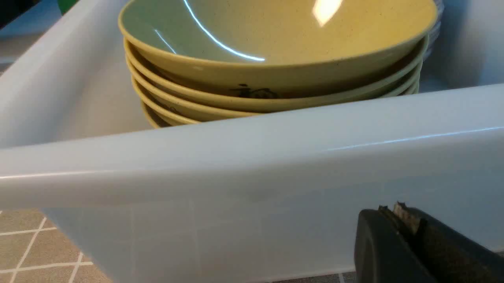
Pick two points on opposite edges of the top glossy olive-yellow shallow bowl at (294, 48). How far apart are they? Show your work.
Physical size ≈ 15.6 cm
Edges: (138, 48), (412, 48)
Apparent size = 412 - 138 = 274 px
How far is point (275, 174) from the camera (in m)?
0.127
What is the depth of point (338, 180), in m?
0.130
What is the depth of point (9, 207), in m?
0.138
